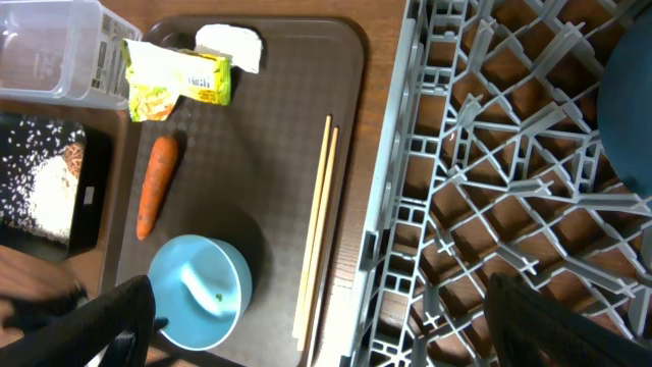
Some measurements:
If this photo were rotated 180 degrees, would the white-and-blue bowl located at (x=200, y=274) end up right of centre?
yes
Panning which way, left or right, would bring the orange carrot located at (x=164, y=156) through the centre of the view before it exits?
left
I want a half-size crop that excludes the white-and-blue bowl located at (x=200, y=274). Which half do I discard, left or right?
left
